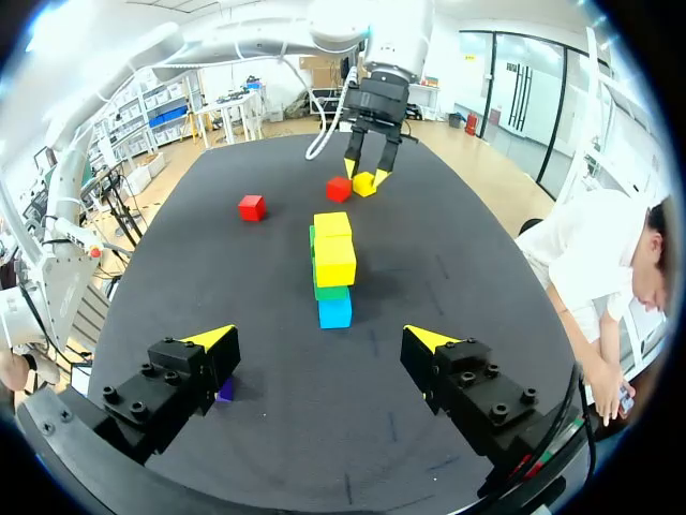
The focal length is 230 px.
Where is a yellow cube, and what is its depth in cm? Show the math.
Location: (334, 252)
Edges: (334, 236), (334, 285)
Size in pixels = 285 - 236 = 49 px
True size ≈ 3.9 cm
Distance = focal length * true size / size in pixels = 230 * 3.9 / 49 = 18.3 cm
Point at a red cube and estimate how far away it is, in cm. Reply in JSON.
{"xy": [251, 208], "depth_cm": 32.4}
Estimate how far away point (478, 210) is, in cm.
35.8
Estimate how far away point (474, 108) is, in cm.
311.1
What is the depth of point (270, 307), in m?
0.239
